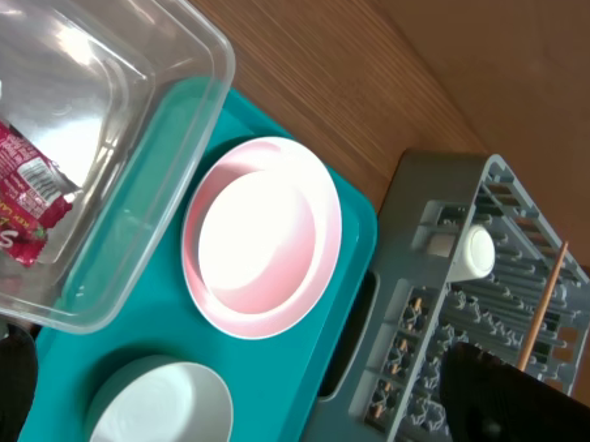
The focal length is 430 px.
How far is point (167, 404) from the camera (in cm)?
36.6
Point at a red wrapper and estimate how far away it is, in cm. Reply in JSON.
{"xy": [5, 176], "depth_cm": 25.8}
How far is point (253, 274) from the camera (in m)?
0.41
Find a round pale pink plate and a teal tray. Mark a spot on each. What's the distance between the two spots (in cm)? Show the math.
Round pale pink plate: at (274, 154), depth ≈ 39.0 cm
Teal tray: at (272, 369), depth ≈ 43.7 cm
Gap across the image ≈ 21.6 cm
Depth gap = 43.7 − 39.0 = 4.7 cm
Total distance = √(gap across the image² + depth gap²) = √(21.6² + 4.7²) = 22.1 cm
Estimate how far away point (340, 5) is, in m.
0.44
